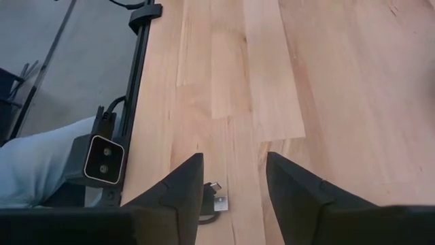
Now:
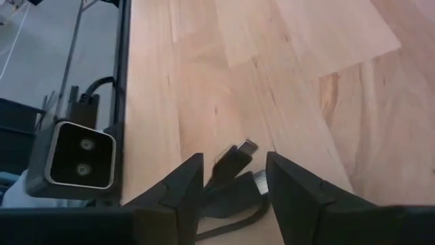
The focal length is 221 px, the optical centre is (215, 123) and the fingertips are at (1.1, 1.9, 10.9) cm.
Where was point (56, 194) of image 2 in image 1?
[86, 183]
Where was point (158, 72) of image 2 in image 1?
[162, 105]
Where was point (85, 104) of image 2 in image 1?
[106, 120]
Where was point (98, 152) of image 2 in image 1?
[112, 157]
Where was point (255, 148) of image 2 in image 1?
[219, 188]
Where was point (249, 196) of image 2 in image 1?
[209, 208]
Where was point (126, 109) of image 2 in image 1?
[133, 127]
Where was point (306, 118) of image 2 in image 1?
[249, 167]
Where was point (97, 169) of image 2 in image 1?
[110, 169]
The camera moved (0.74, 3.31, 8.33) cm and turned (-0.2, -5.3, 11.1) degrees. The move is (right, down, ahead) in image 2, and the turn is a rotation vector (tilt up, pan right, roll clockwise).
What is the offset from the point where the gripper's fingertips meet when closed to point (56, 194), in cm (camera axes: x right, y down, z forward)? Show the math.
Same point in image 1: (86, 183)
Lens distortion: small
Without the rotation = (86, 183) rotated by (0.2, 5.3, -11.1) degrees = (125, 200)
Disparity in x = 125 - 56 = 69 px
Pixels from centre = 125 - 215 = -90 px
Depth = (focal length · move right - pixels from centre · move ahead) / disparity = (221 · 0.74 - (-90) · 8.33) / 69 = (163.54 - (-749.7)) / 69 = 913.24 / 69 = 13.2 cm
Right of the camera = (x - centre x) · depth / focal length = (56 - 215) · 13.2 / 221 = -9.5 cm
Down from the camera = (y - centre y) · depth / focal length = (194 - 123) · 13.2 / 221 = 4.2 cm
Offset = (right, down, depth) - fingertips = (-9.5, 4.2, 13.2) - (1.1, 1.9, 10.9) = (-10.6, 2.3, 2.3) cm
Between the fingers? no
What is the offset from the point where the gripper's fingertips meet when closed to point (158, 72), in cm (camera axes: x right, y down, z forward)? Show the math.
Same point in image 1: (162, 105)
Lens distortion: small
Without the rotation = (162, 105) rotated by (0.2, 5.3, -11.1) degrees = (181, 113)
Disparity in y = 113 - 72 = 41 px
Pixels from centre = 113 - 123 = -10 px
Depth = (focal length · move down - pixels from centre · move ahead) / disparity = (221 · 3.31 - (-10) · 8.33) / 41 = (731.51 - (-83.3)) / 41 = 814.81 / 41 = 19.9 cm
Right of the camera = (x - centre x) · depth / focal length = (158 - 215) · 19.9 / 221 = -5.1 cm
Down from the camera = (y - centre y) · depth / focal length = (72 - 123) · 19.9 / 221 = -4.6 cm
Offset = (right, down, depth) - fingertips = (-5.1, -4.6, 19.9) - (1.1, 1.9, 10.9) = (-6.2, -6.5, 9.0) cm
Between the fingers? no
